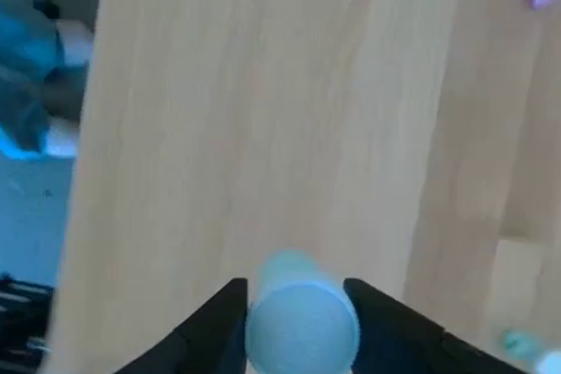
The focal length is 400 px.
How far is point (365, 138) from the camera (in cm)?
21.8
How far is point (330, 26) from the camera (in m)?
0.22
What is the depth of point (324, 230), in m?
0.22
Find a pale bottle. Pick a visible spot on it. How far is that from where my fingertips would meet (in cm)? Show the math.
Where the fingertips would meet: at (301, 290), depth ~ 10.9 cm
Pale bottle: at (300, 331), depth ~ 8.2 cm
Ahead = object depth - fingertip depth = 8.2 - 10.9 = -2.7 cm
Right of the fingertips ~ -0.3 cm
Down from the fingertips ~ 0.4 cm
Distance = sqrt(ahead**2 + right**2 + down**2) = sqrt((-2.7)**2 + (-0.3)**2 + 0.4**2) = 2.7 cm
